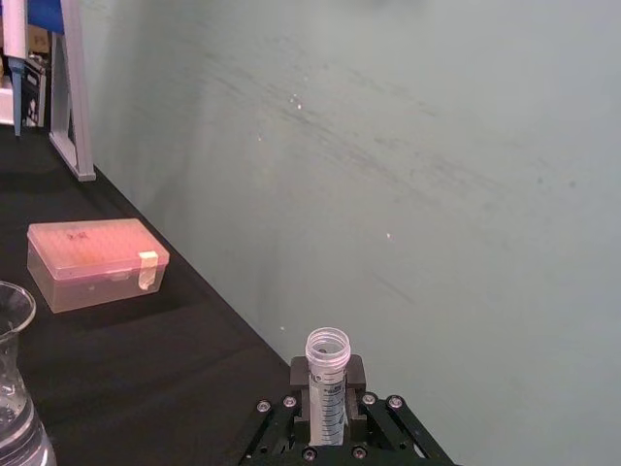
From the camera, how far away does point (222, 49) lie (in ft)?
3.00

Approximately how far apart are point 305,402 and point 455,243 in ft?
1.83

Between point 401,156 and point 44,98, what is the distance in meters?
1.25

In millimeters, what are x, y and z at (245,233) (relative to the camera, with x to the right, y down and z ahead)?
(-156, 0, 946)

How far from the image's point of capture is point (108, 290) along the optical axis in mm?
395

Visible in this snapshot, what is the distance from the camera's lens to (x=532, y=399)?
23.33 inches

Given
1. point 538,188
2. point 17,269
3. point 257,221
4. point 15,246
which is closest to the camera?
point 17,269

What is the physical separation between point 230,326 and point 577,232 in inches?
19.10

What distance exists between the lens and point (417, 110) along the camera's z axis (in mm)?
651

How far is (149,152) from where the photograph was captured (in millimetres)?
1164

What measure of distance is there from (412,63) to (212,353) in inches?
21.94

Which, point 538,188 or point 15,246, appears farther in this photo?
point 538,188

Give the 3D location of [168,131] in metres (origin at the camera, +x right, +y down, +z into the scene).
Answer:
(-0.402, -0.292, 1.088)

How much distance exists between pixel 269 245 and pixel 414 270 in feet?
1.17

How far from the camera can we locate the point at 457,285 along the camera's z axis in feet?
2.11

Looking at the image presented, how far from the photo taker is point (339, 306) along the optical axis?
0.80 m

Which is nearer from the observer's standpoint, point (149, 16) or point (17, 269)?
point (17, 269)

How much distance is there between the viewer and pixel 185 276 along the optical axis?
0.49 metres

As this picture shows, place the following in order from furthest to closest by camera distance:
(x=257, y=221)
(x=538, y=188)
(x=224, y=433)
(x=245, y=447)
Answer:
(x=257, y=221) → (x=538, y=188) → (x=224, y=433) → (x=245, y=447)

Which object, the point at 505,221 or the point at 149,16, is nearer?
the point at 505,221

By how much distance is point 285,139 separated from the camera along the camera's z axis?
831 millimetres

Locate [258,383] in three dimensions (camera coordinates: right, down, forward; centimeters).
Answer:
(-5.1, 15.3, 38.8)

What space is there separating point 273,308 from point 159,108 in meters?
0.67
